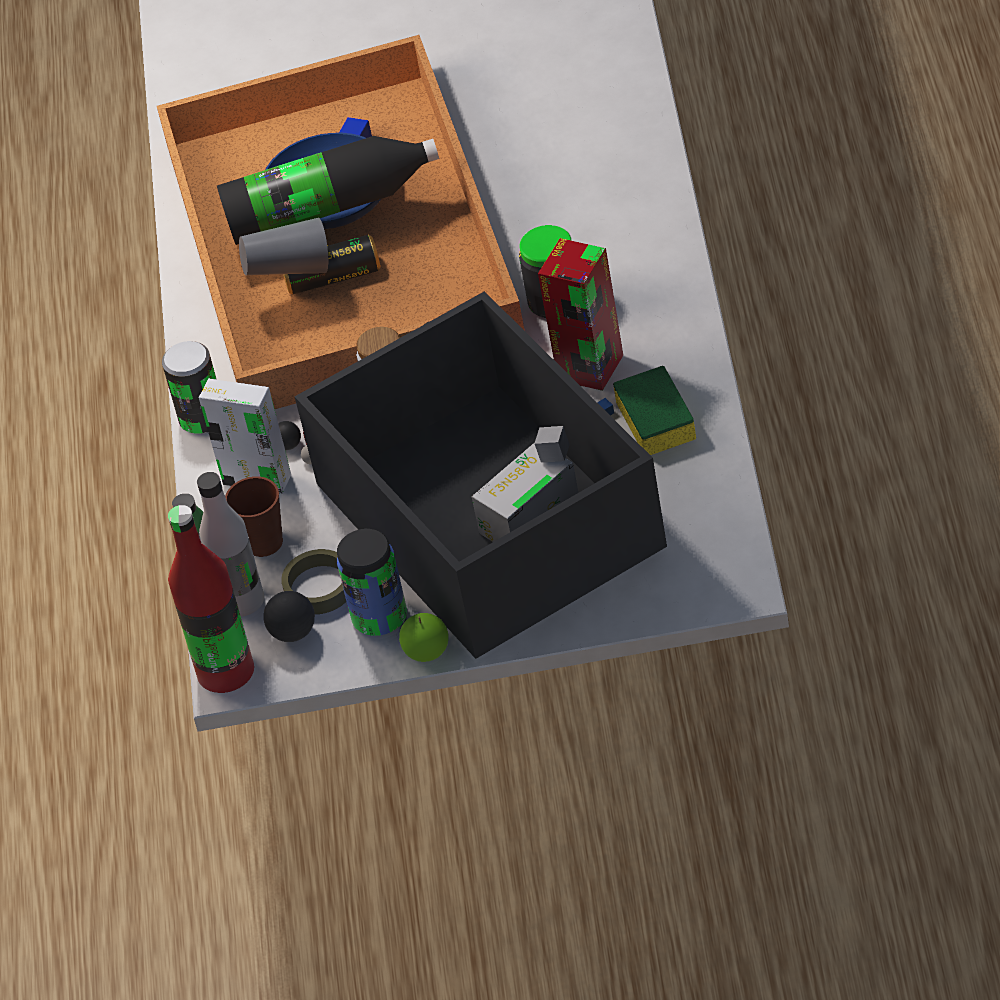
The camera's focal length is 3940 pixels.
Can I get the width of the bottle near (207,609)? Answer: 0.07 metres
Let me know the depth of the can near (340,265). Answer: 5.52 metres
